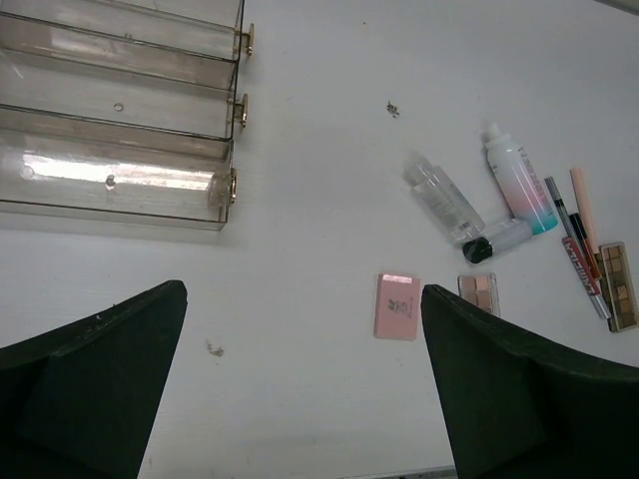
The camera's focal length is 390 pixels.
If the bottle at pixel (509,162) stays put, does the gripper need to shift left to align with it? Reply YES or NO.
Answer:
NO
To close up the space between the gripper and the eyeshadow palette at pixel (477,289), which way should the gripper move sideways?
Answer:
Right
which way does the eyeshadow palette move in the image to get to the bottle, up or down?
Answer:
Up
